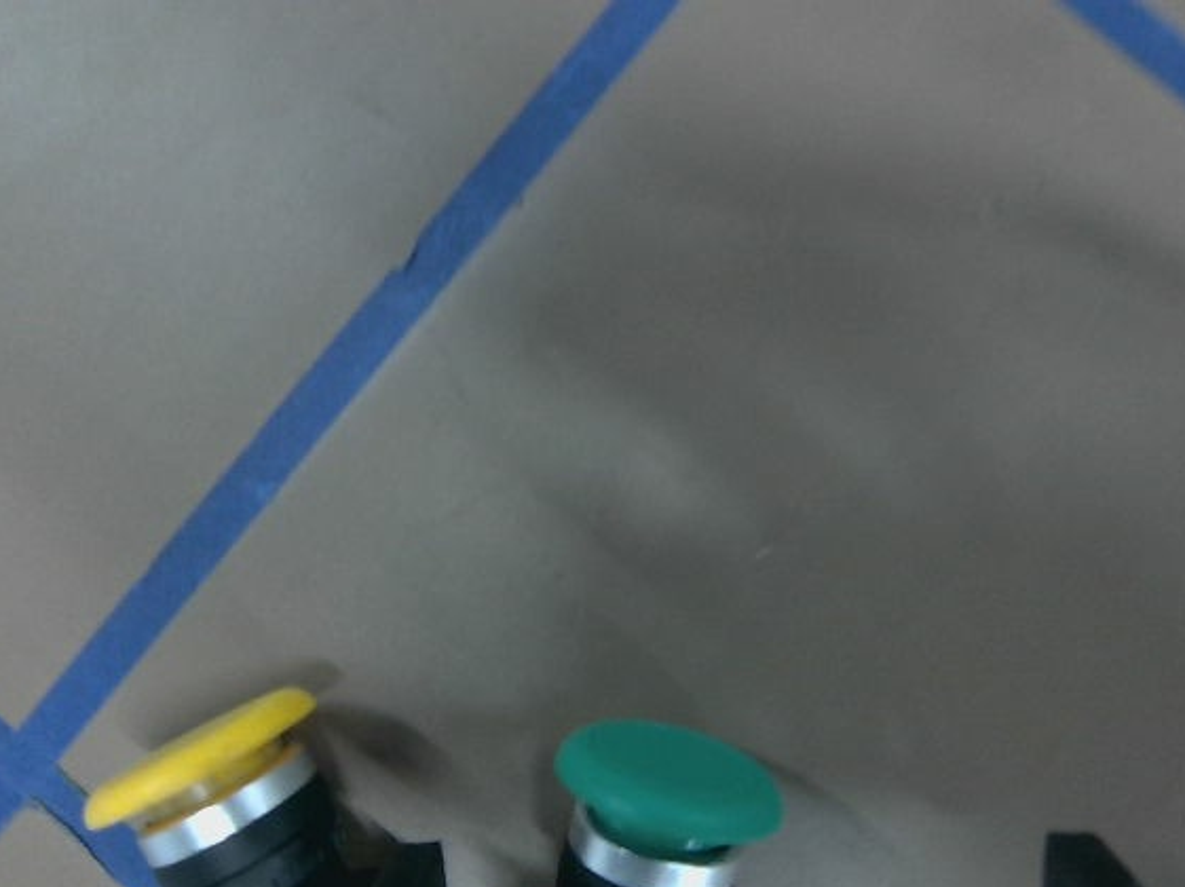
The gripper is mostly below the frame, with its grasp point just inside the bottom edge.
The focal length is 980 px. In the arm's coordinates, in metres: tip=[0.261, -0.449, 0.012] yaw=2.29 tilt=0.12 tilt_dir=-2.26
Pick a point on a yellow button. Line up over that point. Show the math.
Yellow button: pixel (239, 733)
Spot straight below the gripper: (736, 859)
Offset right in the image ≈ -0.081 m
Offset up in the image ≈ 0.023 m
Image right, in the arm's axes = (cos(yaw), sin(yaw)) = (cos(2.29), sin(2.29)) = (-0.659, 0.752)
Image up, in the arm's axes = (-sin(yaw), cos(yaw)) = (-0.752, -0.659)
Move = offset right · image right + offset up · image up = -0.081 · (-0.659, 0.752) + 0.023 · (-0.752, -0.659) = (0.036, -0.076) m
Goal = tip + move = (0.261, -0.449) + (0.036, -0.076) = (0.297, -0.525) m
Distance to move = √(0.036² + (-0.076)²) = 0.084 m
Lined up before moving (within 0.02 m)? 0.084 ≥ 0.02, so no
